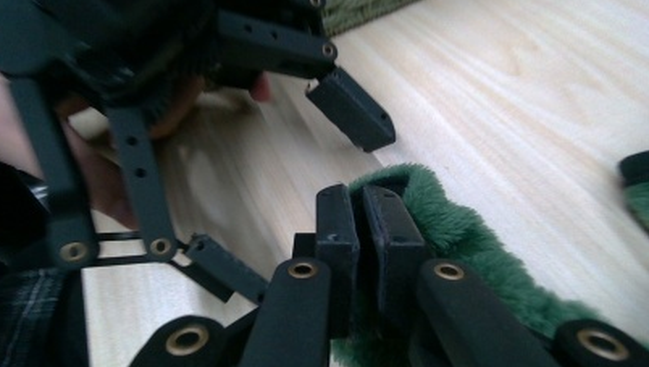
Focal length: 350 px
Input: What's the z-distance of the fleece at 462,236 from the camera (mm)?
Output: 87 mm
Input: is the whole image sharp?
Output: no, somewhat soft and blurry
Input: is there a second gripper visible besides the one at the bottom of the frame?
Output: yes, at upper left
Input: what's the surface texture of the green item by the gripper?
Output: fuzzy, like plush or fleece
